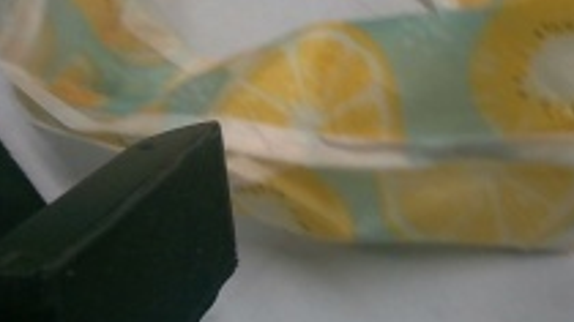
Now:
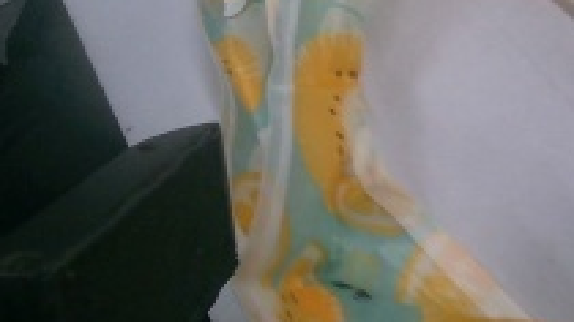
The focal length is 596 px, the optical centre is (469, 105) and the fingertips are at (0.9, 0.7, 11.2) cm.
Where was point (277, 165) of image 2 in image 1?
out of view
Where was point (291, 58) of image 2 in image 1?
out of view
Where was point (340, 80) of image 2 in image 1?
out of view
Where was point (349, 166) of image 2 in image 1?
[118, 16]
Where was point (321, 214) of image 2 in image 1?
[93, 43]
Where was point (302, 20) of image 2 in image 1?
out of view
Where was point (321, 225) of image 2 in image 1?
[93, 50]
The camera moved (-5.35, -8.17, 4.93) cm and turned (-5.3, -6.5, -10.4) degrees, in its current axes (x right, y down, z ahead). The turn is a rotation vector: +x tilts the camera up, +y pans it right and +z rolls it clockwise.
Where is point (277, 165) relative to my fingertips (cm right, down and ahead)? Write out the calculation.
Match in image 1: out of view, so can't triangulate
Depth ≈ 12.8 cm
Right of the camera = (x - centre x) * depth / focal length = (277 - 469) * 12.8 / 596 = -4.1 cm
Down from the camera = (y - centre y) * depth / focal length = (165 - 105) * 12.8 / 596 = 1.3 cm
Offset = (right, down, depth) - fingertips = (-4.1, 1.3, 12.8) - (0.9, 0.7, 11.2) = (-5.0, 0.6, 1.6) cm
Would closing now pinch that exact spot? maybe
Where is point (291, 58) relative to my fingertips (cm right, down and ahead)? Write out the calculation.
Match in image 1: out of view, so can't triangulate
Depth ≈ 13.9 cm
Right of the camera = (x - centre x) * depth / focal length = (291 - 469) * 13.9 / 596 = -4.2 cm
Down from the camera = (y - centre y) * depth / focal length = (58 - 105) * 13.9 / 596 = -1.1 cm
Offset = (right, down, depth) - fingertips = (-4.2, -1.1, 13.9) - (0.9, 0.7, 11.2) = (-5.1, -1.8, 2.7) cm
Would closing now pinch that exact spot? no
